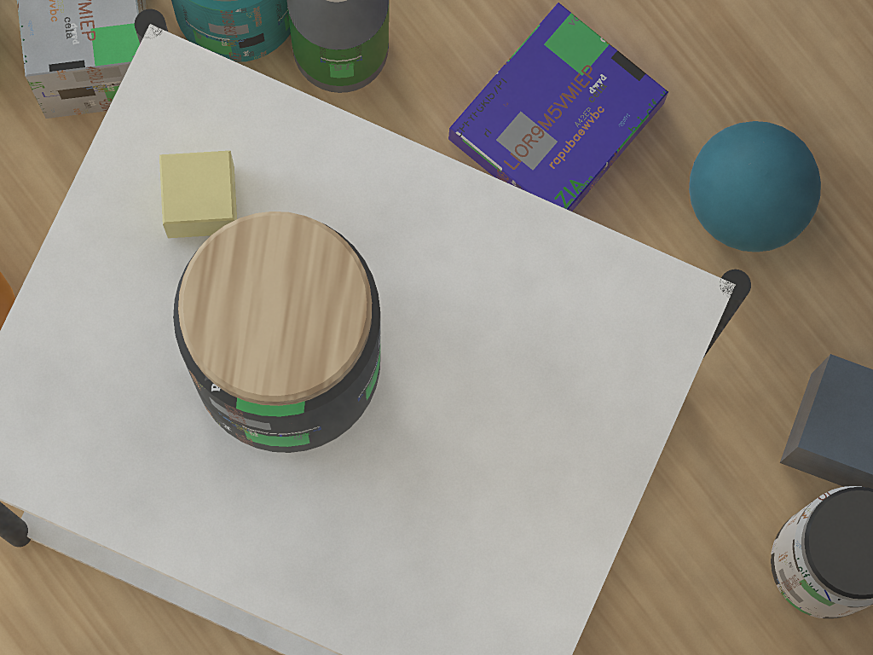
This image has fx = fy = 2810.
depth of the block @ 197,193
(Unit: feet) Return JSON.
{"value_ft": 4.0}
depth of the box @ 557,112
(Unit: feet) Return JSON.
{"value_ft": 5.1}
depth of the point at 164,581
(Unit: feet) Return JSON.
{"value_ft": 4.9}
depth of the ball @ 754,186
(Unit: feet) Return JSON.
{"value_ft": 4.9}
